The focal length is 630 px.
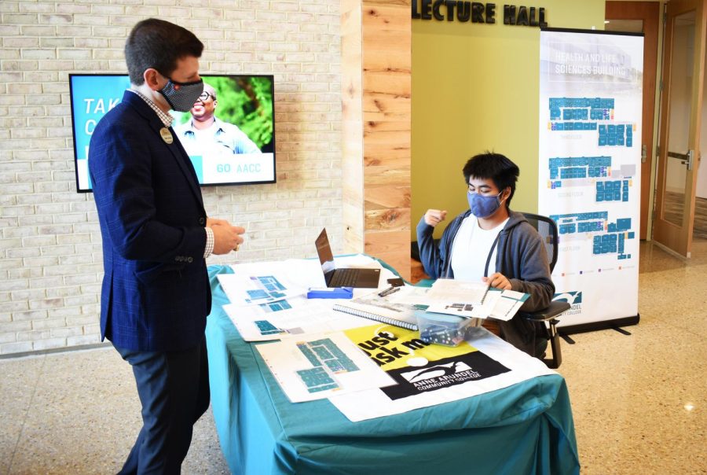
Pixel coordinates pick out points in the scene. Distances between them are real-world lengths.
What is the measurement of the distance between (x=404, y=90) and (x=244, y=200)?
1363mm

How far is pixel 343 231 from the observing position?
473 cm

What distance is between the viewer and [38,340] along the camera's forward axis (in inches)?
165

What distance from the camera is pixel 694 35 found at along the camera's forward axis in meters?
6.18

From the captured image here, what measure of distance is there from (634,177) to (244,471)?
3.61 metres

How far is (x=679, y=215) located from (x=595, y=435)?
4.26 m

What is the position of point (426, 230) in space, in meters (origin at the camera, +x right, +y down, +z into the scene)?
(0.34, -0.04, 2.94)

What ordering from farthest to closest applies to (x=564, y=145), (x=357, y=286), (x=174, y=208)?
(x=564, y=145)
(x=357, y=286)
(x=174, y=208)

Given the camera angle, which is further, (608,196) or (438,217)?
(608,196)

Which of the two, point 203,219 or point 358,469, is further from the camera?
point 203,219

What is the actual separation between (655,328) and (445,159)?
6.44 feet

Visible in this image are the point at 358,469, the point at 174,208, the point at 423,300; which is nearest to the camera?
the point at 358,469

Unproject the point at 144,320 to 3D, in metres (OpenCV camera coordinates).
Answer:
(-0.61, 0.24, 1.83)

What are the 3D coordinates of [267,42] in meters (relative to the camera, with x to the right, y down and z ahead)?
(-0.60, -1.36, 4.37)

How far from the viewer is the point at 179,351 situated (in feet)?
6.27

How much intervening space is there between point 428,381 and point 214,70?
3.17 m

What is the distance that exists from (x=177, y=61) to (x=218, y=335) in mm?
947

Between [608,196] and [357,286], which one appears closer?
[357,286]

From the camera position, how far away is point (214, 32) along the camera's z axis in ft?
13.9

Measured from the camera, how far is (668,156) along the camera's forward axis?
680cm

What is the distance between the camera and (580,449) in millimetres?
2920

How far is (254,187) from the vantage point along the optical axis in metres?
4.49

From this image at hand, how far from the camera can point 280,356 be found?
1.94m
